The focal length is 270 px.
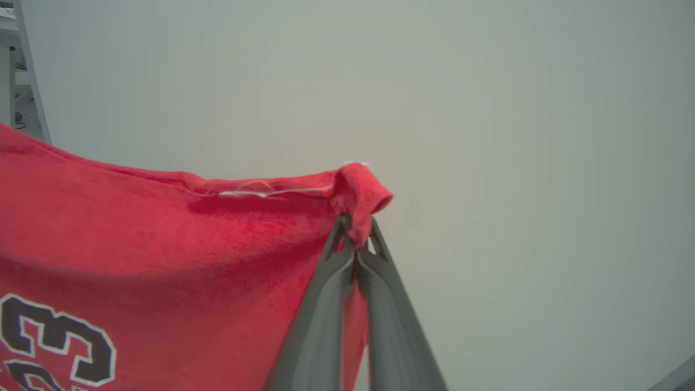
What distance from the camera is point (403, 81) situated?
35.3 cm

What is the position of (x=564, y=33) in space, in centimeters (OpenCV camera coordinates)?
(25.9, -18.9, 30.4)

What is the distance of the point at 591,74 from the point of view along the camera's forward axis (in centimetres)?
30.7

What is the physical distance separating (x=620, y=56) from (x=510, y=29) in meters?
0.13

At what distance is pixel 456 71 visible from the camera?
33.8cm

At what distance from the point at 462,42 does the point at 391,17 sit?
97 mm

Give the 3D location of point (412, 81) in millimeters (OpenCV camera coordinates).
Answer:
(87, -147, 350)

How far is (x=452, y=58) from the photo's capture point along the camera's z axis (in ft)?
1.10

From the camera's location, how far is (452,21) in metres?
0.33

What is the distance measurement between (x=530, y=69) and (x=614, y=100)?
10.5 centimetres

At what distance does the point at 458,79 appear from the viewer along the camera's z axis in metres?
0.34

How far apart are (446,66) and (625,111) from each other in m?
0.22

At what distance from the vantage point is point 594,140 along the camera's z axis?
0.32m

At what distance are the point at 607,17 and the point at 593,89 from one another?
0.08 meters

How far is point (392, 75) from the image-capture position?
1.162 feet

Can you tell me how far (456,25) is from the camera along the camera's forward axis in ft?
1.08

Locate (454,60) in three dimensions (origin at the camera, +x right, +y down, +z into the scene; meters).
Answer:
(0.137, -0.169, 0.336)
